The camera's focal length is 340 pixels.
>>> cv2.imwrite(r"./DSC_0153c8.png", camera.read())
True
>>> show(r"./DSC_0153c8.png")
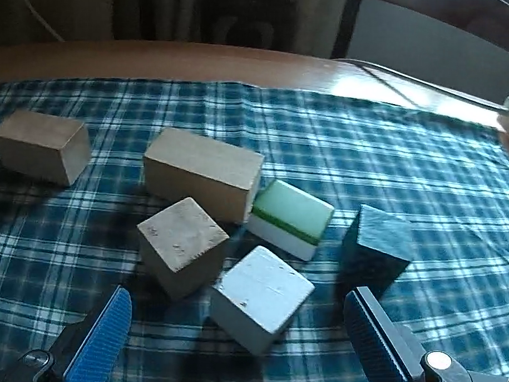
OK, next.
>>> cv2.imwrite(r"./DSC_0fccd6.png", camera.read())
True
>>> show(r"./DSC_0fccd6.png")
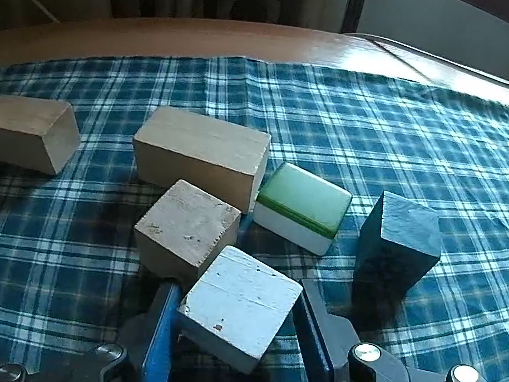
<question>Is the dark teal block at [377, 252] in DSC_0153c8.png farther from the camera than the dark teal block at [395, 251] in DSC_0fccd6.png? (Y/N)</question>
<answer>Y</answer>
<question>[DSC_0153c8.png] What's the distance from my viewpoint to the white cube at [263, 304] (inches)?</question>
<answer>about 4.9 inches</answer>
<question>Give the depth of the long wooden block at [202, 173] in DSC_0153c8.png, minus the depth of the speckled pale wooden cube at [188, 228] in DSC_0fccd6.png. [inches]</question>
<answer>2.0 inches</answer>
